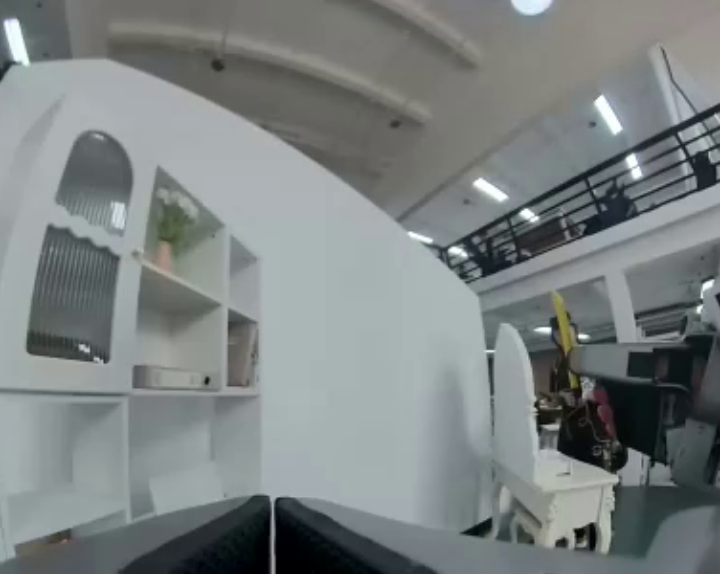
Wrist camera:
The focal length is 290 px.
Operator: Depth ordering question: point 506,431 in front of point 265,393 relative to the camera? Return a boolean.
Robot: False
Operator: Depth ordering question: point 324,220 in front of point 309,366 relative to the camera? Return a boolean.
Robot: False
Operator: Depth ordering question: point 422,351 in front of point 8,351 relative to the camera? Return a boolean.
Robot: False
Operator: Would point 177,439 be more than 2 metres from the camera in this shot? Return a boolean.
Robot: False
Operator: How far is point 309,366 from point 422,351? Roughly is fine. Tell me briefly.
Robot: It comes to 0.9 metres.
